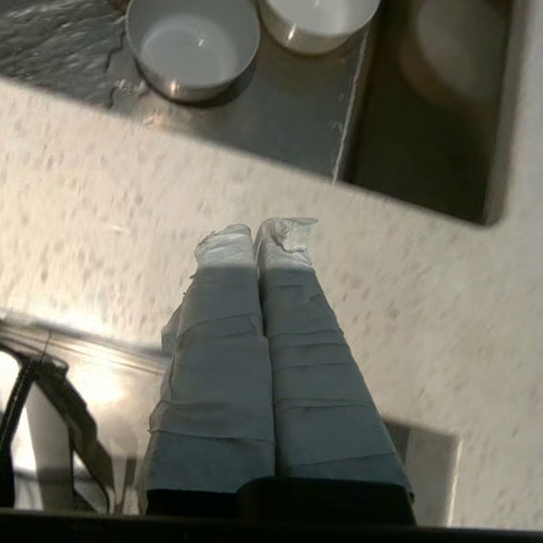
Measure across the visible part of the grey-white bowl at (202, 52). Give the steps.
Physical size ≈ 11.8 cm
Edges: (131, 52), (256, 52)
Size in pixels = 256 - 131 = 125 px
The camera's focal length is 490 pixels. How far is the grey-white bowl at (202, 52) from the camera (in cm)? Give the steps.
Distance from the camera = focal length · physical size / size in pixels = 490 · 11.8 / 125 = 46.3 cm
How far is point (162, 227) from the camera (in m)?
0.210
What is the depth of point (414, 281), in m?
0.221
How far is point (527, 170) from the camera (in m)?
0.242
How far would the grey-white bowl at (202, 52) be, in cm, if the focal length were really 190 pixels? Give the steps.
Distance from the camera = focal length · physical size / size in pixels = 190 · 11.8 / 125 = 17.9 cm
